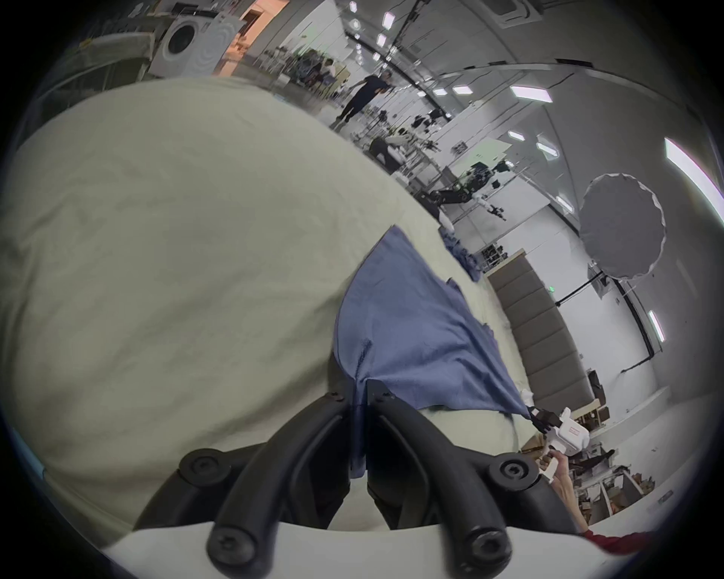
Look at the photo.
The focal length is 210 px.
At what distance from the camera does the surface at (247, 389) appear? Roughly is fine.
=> The camera is 5 inches from the surface at (247, 389).
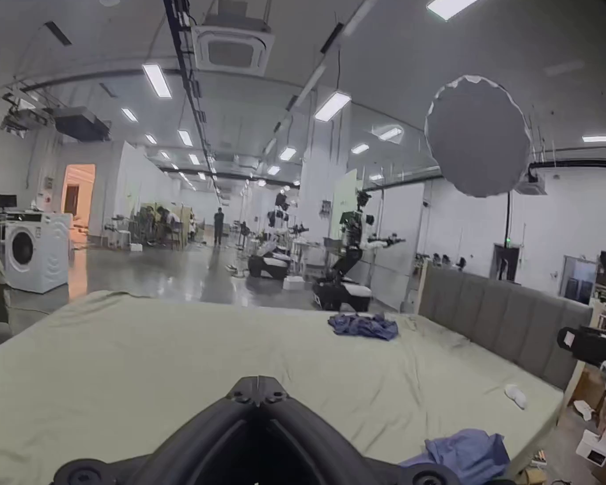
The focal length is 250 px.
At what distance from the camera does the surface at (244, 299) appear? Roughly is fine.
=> The camera is 115 inches from the surface at (244, 299).
